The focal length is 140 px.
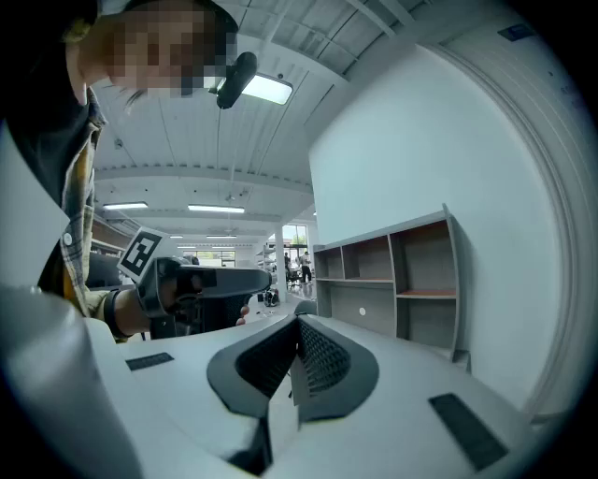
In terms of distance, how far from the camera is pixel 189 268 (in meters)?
0.128

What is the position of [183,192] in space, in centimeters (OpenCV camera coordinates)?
(-249.4, -109.4, 245.7)

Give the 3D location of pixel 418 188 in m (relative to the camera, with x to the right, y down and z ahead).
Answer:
(0.580, -0.264, 0.540)

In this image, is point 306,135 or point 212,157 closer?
point 306,135

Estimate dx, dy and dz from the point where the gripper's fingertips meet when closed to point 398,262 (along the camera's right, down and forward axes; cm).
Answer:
(46.0, 3.6, 45.5)

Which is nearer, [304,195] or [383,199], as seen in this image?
[383,199]

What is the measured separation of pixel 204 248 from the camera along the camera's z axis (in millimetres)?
4464

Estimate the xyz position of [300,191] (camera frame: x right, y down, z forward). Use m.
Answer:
(0.032, -1.090, 2.882)

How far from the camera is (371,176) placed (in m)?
0.782

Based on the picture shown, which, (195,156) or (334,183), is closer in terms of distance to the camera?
(334,183)

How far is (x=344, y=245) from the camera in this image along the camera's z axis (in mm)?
807

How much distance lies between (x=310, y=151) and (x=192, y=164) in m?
1.973

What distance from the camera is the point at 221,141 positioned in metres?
1.587

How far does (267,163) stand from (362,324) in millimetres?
2527

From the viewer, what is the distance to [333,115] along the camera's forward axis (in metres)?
1.059

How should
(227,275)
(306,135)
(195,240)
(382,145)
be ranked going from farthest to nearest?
(195,240) → (306,135) → (382,145) → (227,275)

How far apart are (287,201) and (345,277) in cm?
306.2

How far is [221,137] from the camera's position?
1.512m

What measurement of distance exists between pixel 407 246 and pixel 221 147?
2.438 meters

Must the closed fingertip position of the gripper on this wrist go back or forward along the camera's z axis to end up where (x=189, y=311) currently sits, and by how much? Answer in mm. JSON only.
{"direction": "forward", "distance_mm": 25}

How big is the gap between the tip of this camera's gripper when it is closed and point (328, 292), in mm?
1065

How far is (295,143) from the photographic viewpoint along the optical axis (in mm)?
1835

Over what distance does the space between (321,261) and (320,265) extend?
1.39 inches

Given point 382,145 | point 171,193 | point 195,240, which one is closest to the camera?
point 382,145

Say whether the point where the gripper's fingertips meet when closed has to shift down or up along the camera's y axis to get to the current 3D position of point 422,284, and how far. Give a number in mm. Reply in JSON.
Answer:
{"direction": "down", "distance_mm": 141}

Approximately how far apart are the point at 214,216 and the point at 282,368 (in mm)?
4241

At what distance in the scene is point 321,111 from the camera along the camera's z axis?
3.939ft
